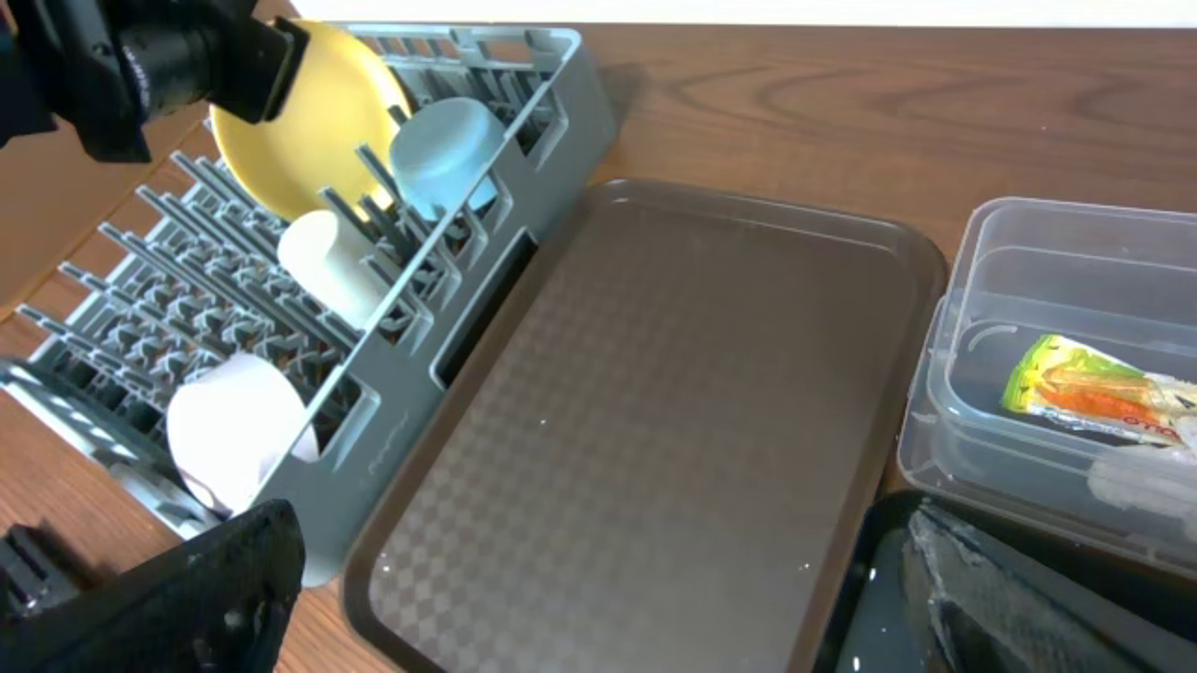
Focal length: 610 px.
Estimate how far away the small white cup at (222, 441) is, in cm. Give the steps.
Physical size ≈ 9.6 cm
Edge pixels: (180, 470), (296, 393)
Apparent size = √((296 - 180)² + (470 - 393)²) = 139 px
Depth = focal length · physical size / apparent size = 610 · 9.6 / 139 = 42.1 cm
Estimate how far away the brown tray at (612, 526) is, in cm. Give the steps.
Physical size ≈ 29.8 cm
Edge pixels: (458, 375), (859, 523)
Apparent size = √((859 - 458)² + (523 - 375)²) = 427 px
Depth = focal length · physical size / apparent size = 610 · 29.8 / 427 = 42.6 cm
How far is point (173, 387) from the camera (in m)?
0.565
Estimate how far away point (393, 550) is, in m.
0.425
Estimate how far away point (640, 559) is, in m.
0.372
